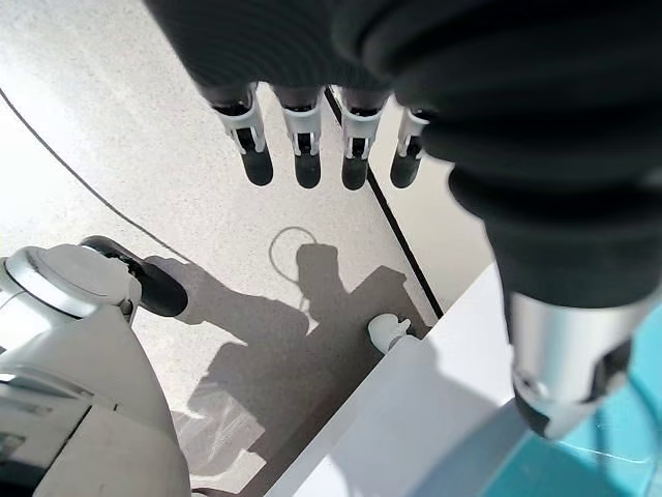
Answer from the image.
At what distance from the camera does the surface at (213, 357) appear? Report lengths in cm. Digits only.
68.8
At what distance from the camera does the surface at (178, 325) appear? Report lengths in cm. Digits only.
65.4
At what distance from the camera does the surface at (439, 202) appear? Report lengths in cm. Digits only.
66.6
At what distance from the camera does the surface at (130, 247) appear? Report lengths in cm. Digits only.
59.3
